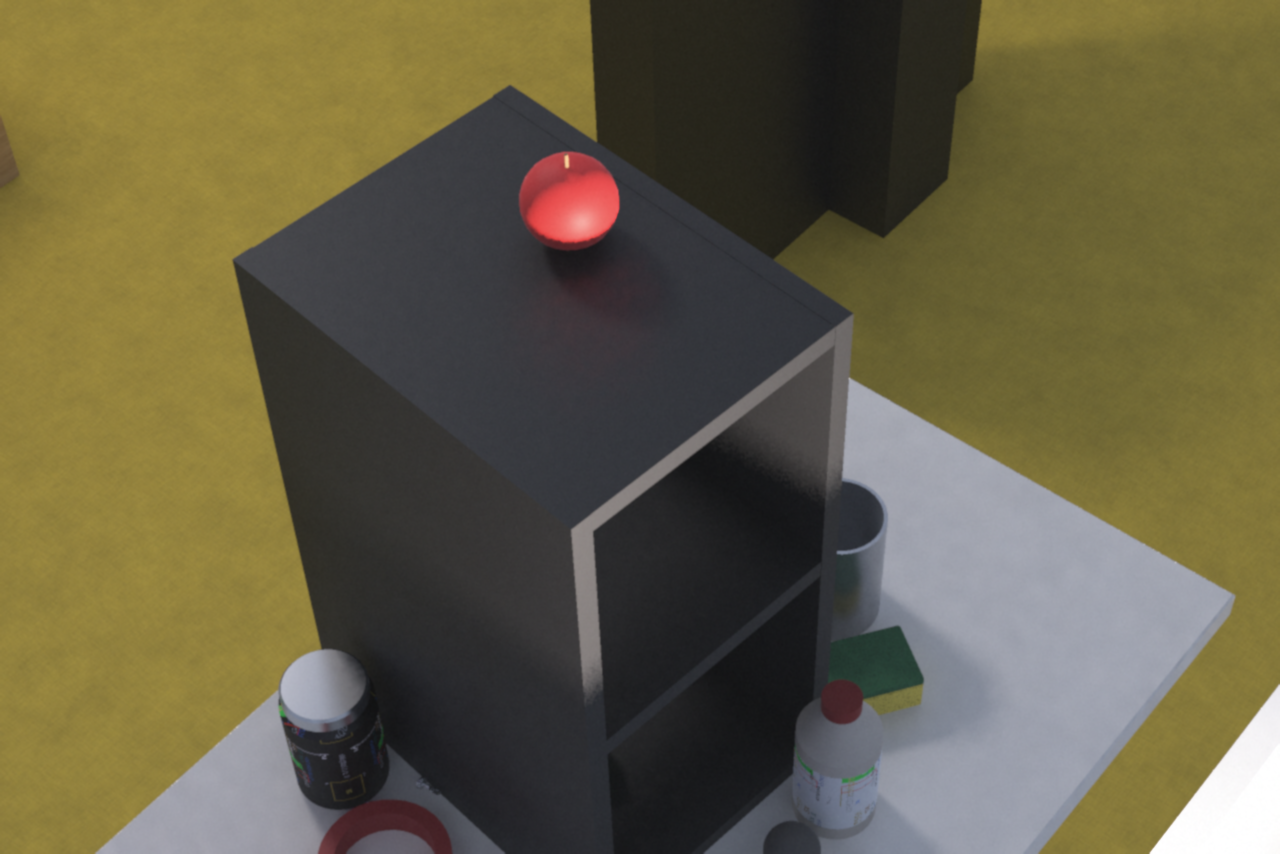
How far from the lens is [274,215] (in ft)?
10.24

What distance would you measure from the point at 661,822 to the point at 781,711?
12.8 cm

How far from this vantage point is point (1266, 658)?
101.20 inches

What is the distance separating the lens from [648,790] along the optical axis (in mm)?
1661

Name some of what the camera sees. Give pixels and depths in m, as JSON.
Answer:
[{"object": "bottle", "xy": [837, 762], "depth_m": 1.572}]

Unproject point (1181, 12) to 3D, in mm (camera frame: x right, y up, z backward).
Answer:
(838, 641, -3375)

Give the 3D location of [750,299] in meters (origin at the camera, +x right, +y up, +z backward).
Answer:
(0.068, 0.079, -1.351)

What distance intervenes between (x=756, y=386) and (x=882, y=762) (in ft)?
1.63

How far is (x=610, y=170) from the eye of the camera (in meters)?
1.43

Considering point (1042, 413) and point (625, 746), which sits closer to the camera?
point (625, 746)

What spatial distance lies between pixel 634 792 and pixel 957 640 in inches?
11.84

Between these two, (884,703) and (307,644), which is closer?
(884,703)

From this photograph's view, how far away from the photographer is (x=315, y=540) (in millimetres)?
1568

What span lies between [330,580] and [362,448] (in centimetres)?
22.2

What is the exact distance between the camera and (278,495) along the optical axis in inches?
109.22

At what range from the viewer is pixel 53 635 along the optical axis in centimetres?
263.7

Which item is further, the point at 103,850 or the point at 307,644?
the point at 307,644

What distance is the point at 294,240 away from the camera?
4.580ft
